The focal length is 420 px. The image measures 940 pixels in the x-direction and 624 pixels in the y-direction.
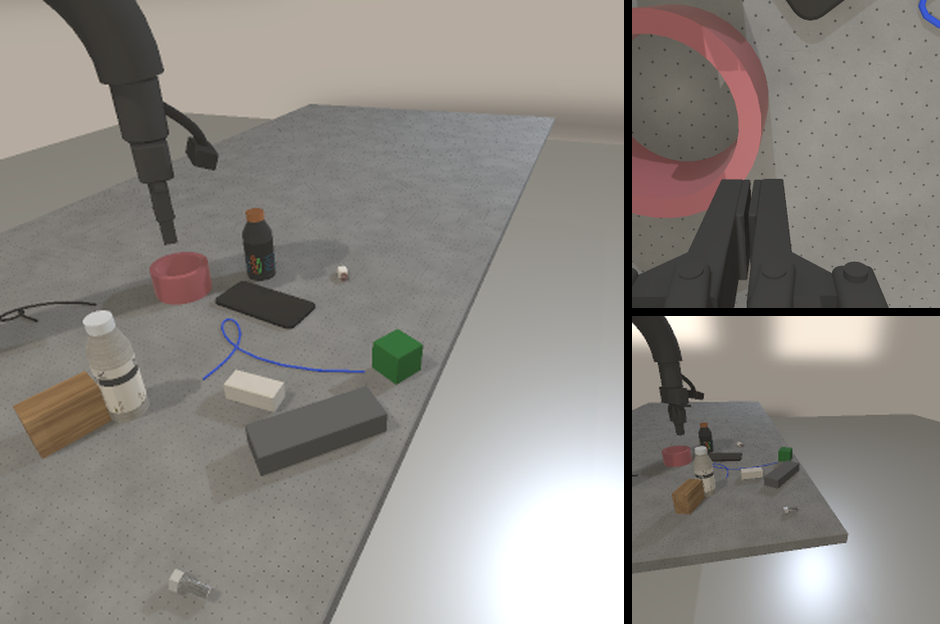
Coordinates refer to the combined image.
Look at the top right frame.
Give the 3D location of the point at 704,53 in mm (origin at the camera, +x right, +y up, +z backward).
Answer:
(-34, 42, -175)

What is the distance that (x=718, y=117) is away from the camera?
0.235 metres

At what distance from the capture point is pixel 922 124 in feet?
0.765

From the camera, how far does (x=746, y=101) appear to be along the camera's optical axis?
0.182 meters

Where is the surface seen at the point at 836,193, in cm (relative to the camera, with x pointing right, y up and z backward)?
(3.0, -2.3, -25.0)

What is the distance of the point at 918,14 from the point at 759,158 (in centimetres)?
11.4

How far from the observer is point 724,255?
0.088 metres

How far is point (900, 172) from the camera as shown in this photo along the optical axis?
24.4cm

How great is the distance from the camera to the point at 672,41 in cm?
22.1

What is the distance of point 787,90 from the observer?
0.228 metres

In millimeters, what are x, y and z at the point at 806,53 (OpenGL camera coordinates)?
(11, 53, -221)

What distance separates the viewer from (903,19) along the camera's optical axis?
21.3 centimetres

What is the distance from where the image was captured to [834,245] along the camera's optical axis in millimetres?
263

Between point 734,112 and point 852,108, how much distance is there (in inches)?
2.58
